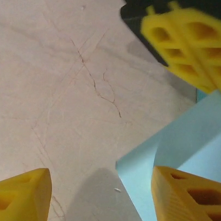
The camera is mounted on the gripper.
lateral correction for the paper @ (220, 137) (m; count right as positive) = +0.06
